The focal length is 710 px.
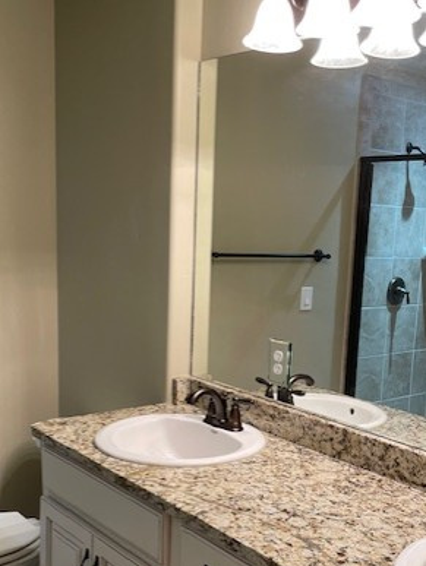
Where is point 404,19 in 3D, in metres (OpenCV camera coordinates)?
(0.47, -0.64, 1.79)

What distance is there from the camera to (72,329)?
2870 millimetres

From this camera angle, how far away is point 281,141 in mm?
2258

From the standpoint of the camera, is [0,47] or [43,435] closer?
[43,435]

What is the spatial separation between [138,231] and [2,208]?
0.65m

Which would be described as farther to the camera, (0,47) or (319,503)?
(0,47)

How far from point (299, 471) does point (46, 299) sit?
1536mm

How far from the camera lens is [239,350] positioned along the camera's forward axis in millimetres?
2351

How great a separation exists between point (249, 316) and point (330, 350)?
0.38m

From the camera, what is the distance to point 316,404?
6.69 feet

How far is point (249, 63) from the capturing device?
2.27m

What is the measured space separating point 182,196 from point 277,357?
61 cm

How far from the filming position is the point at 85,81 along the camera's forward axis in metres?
2.71

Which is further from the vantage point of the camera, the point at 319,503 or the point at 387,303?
the point at 387,303

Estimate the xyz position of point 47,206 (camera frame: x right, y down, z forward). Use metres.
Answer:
(-0.66, -0.30, 2.92)

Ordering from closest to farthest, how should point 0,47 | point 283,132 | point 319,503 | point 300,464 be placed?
point 319,503 → point 300,464 → point 283,132 → point 0,47

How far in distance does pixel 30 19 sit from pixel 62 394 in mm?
1460

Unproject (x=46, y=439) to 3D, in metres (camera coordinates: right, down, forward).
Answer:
(-0.48, 0.45, 2.02)

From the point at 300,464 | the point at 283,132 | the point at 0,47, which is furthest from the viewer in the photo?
the point at 0,47

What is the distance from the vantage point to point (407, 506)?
60.6 inches

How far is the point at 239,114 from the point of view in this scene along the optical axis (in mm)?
2348

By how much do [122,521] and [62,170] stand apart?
1.58 meters

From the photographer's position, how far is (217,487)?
1.64 metres
